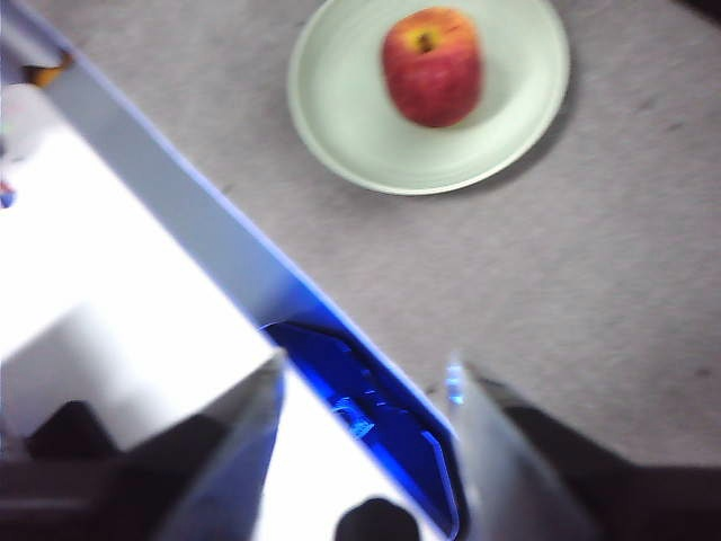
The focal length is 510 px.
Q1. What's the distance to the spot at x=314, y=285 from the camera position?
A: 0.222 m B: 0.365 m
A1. B

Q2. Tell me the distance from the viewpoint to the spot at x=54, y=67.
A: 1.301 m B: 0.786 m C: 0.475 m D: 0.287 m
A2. C

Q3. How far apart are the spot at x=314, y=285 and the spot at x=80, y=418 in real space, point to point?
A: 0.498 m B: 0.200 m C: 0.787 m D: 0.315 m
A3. B

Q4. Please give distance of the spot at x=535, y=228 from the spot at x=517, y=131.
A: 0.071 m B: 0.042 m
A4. A

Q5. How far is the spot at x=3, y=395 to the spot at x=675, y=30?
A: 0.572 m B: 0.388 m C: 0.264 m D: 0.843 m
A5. A

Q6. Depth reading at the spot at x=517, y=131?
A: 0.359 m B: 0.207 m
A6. A

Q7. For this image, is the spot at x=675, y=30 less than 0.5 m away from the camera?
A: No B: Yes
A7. B

